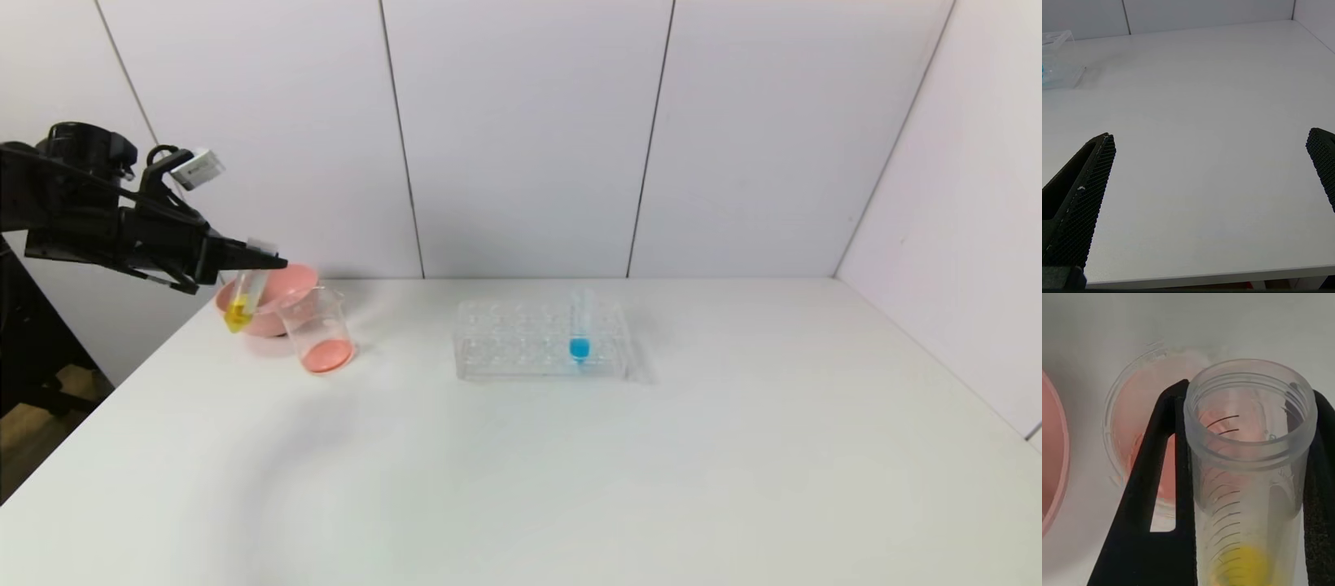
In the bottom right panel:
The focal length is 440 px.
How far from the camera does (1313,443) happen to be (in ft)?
0.341

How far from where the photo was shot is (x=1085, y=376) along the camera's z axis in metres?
0.323

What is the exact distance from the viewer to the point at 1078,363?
325 millimetres

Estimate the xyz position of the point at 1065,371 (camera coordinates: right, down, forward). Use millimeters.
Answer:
(-90, -50, 323)

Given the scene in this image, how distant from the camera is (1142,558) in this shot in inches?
2.98

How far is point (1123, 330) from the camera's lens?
13.11 inches

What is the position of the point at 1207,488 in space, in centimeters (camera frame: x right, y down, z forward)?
(0.5, 1.2, 10.9)

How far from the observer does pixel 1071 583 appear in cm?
29.0

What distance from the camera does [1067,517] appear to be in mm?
300

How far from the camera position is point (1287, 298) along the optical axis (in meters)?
0.345

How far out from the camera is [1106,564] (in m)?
0.075

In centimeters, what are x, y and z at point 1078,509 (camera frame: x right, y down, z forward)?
(-7.4, 4.7, 30.2)
